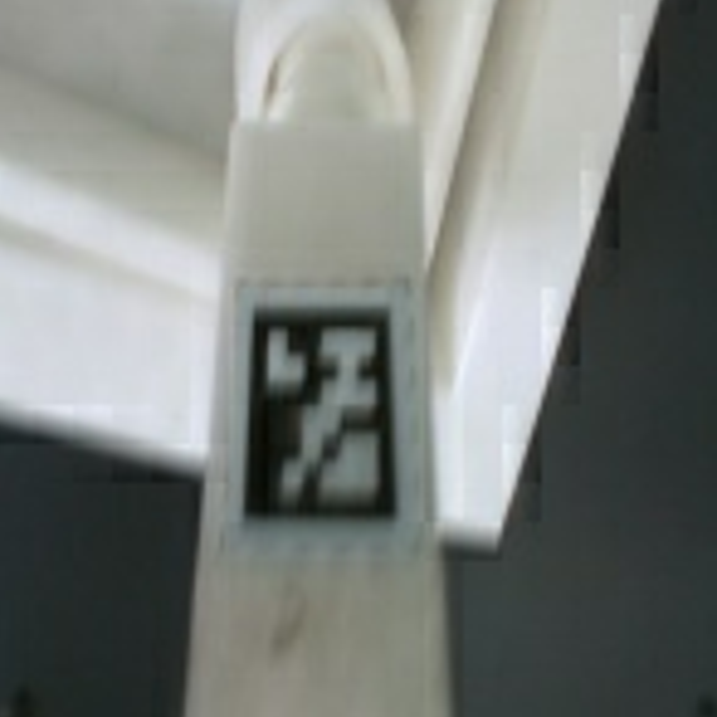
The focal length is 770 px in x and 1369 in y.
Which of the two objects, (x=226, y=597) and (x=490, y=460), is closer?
(x=226, y=597)

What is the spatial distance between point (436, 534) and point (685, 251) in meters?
0.125

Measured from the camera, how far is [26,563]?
7.48 inches

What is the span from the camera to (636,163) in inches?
7.40

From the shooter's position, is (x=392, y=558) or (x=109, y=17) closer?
(x=392, y=558)

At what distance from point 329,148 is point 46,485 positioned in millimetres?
106

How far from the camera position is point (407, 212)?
111 mm

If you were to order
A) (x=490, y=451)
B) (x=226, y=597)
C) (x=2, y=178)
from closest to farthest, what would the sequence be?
(x=226, y=597) < (x=2, y=178) < (x=490, y=451)

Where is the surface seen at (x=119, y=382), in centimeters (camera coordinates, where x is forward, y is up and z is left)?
(14.8, -0.3, 4.7)

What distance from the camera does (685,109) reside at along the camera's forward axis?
186mm

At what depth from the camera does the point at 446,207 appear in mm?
156

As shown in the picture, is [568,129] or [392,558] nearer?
[392,558]

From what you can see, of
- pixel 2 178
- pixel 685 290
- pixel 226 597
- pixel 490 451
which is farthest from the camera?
pixel 685 290

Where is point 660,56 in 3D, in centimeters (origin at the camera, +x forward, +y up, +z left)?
(18.1, 3.9, -6.9)

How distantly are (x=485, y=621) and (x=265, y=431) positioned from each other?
13.4 cm

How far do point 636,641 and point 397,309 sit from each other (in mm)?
155

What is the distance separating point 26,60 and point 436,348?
0.092 m

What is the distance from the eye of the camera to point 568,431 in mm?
207

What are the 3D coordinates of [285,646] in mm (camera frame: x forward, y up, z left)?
(91, -19, 9)

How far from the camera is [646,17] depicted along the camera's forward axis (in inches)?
5.88

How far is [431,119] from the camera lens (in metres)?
0.150

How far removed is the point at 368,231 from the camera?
0.110 m

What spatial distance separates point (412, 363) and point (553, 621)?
0.137m
